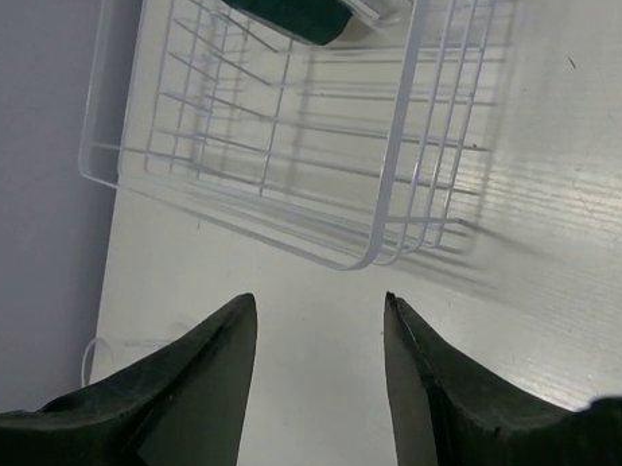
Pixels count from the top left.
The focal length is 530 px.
- you're the gripper. is the dish rack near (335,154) less than 100 millimeters from your fingertips?
- no
